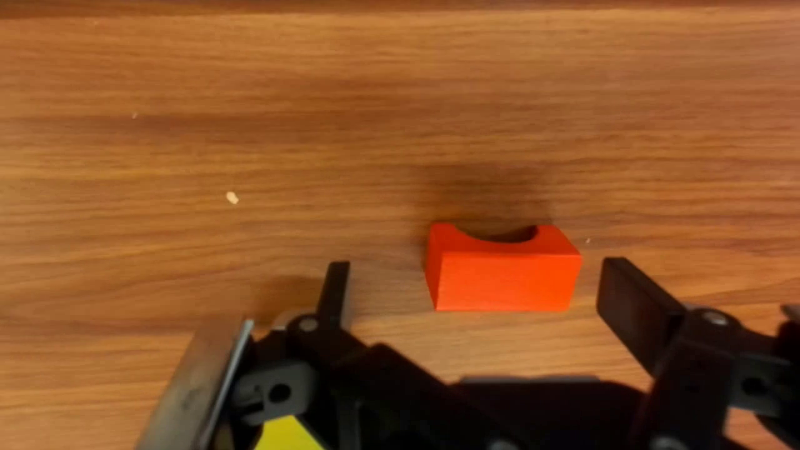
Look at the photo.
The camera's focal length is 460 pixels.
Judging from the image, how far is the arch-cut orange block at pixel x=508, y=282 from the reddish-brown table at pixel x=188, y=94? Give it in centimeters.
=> Close to 14.4 centimeters.
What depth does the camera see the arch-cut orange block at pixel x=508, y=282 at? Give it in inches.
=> Estimated at 7.3 inches.
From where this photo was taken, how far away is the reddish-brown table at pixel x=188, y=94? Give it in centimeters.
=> It's 17.5 centimeters away.
